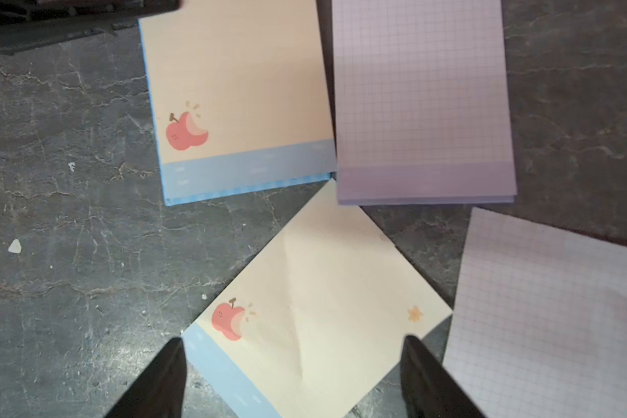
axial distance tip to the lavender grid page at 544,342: 0.06 meters
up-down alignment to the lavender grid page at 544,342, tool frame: down by 0.06 meters
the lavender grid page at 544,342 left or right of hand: right
